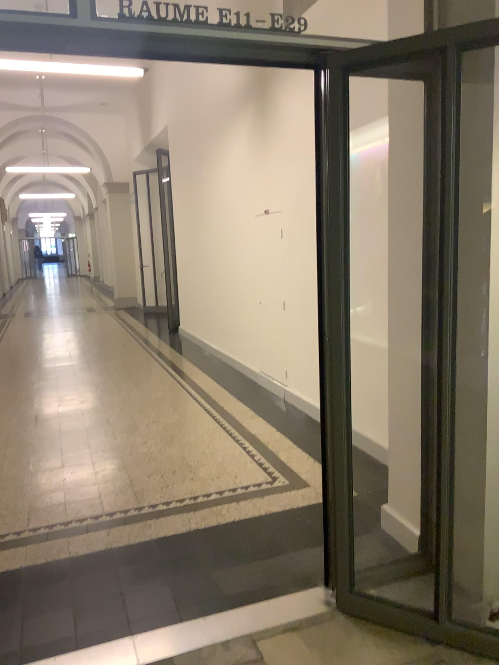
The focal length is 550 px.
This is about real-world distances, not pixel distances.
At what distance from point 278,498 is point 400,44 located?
2.38 metres

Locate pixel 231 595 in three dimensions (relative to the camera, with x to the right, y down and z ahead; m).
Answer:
(-0.07, 1.13, 2.32)

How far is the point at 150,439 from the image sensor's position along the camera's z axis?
4258 mm

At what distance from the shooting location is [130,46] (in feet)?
5.86

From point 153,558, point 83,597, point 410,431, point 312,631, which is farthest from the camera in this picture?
point 153,558

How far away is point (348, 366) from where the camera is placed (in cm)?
212

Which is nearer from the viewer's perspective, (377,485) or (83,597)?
(83,597)

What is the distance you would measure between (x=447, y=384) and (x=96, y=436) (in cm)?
316

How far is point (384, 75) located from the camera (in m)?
2.03

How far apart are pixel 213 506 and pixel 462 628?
1475 millimetres

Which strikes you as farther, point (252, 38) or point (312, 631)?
point (312, 631)

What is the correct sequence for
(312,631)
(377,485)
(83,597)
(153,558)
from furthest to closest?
(377,485) → (153,558) → (83,597) → (312,631)

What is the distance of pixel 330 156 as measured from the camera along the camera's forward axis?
196 cm

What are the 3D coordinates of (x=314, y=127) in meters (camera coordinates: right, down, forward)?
(0.24, -0.72, 2.01)

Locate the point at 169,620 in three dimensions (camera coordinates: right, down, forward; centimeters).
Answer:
(-31, 117, 219)

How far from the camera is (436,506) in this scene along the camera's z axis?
1965 millimetres

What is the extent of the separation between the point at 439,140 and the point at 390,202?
0.28 meters

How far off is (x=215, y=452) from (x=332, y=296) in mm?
2234

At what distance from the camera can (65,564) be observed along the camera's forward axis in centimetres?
260

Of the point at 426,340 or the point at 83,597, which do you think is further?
the point at 83,597

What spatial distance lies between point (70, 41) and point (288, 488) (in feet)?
8.49

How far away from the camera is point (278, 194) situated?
485 cm

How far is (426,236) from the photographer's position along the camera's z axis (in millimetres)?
1851
